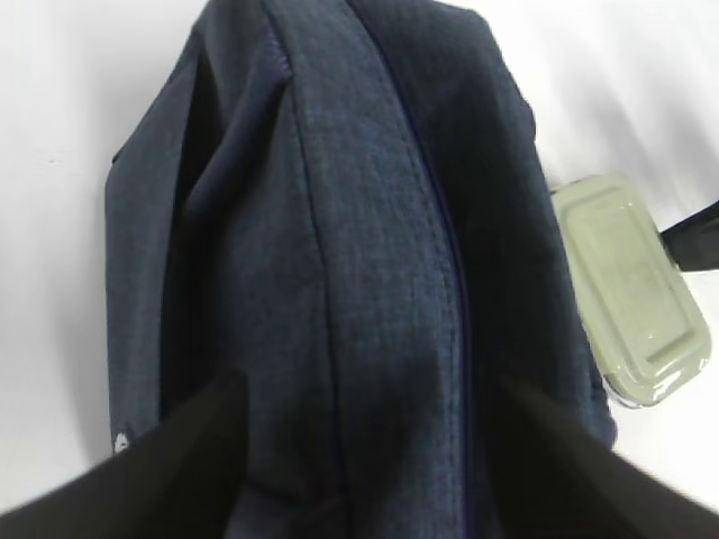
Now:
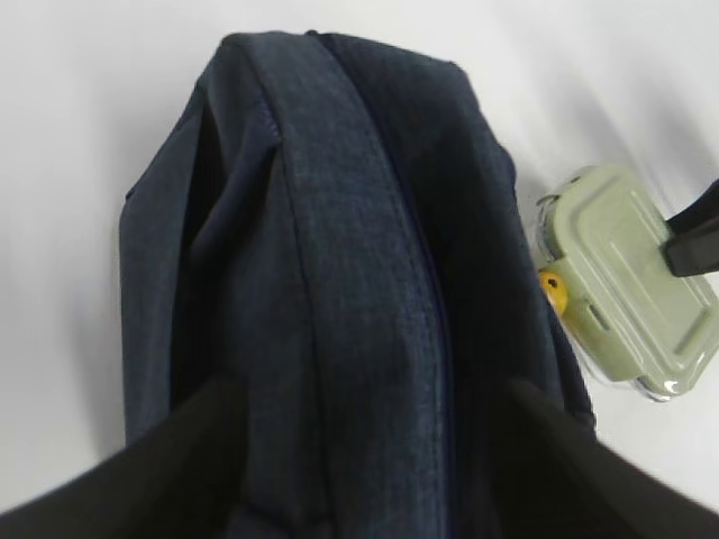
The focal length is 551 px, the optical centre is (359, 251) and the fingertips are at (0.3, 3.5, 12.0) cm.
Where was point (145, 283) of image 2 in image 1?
[133, 247]
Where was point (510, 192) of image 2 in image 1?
[535, 148]
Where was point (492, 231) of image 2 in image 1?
[515, 188]
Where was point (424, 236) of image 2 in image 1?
[441, 192]
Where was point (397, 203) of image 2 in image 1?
[413, 156]
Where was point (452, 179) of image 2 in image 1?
[472, 132]
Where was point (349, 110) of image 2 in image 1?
[362, 53]
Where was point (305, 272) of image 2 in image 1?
[316, 219]
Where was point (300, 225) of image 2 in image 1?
[311, 168]
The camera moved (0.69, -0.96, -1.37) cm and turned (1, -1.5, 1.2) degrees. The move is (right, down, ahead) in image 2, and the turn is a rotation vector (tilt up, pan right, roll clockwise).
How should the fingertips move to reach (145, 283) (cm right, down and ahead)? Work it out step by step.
Same point in image 1: (133, 247)
Lens distortion: small
Corrected for the turn = (133, 247) rotated by (-1, 1.5, -1.2) degrees = (150, 261)
Shift in y = 261 - 283 = -22 px
Pixels from centre = 261 - 251 = 10 px
Depth = (focal length * move down - pixels from centre * move ahead) / shift = (551 * (-0.96) - 10 * (-1.37)) / (-22) = (-528.96 - (-13.7)) / (-22) = -515.26 / (-22) = 23.4 cm
Right of the camera = (x - centre x) * depth / focal length = (145 - 359) * 23.4 / 551 = -9.1 cm
Down from the camera = (y - centre y) * depth / focal length = (283 - 251) * 23.4 / 551 = 1.4 cm
Offset = (right, down, depth) - fingertips = (-9.1, 1.4, 23.4) - (0.3, 3.5, 12.0) = (-9.4, -2.1, 11.4) cm
Would closing now pinch that exact spot? no
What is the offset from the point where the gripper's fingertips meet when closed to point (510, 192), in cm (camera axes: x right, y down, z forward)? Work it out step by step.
Same point in image 1: (535, 148)
Lens distortion: small
Corrected for the turn = (535, 148) rotated by (-1, 1.5, -1.2) degrees = (548, 153)
Shift in y = 153 - 192 = -39 px
Pixels from centre = 153 - 251 = -98 px
Depth = (focal length * move down - pixels from centre * move ahead) / shift = (551 * (-0.96) - (-98) * (-1.37)) / (-39) = (-528.96 - 134.26) / (-39) = -663.22 / (-39) = 17.0 cm
Right of the camera = (x - centre x) * depth / focal length = (510 - 359) * 17.0 / 551 = 4.7 cm
Down from the camera = (y - centre y) * depth / focal length = (192 - 251) * 17.0 / 551 = -1.8 cm
Offset = (right, down, depth) - fingertips = (4.7, -1.8, 17.0) - (0.3, 3.5, 12.0) = (4.4, -5.3, 5.0) cm
Would closing now pinch that exact spot? no
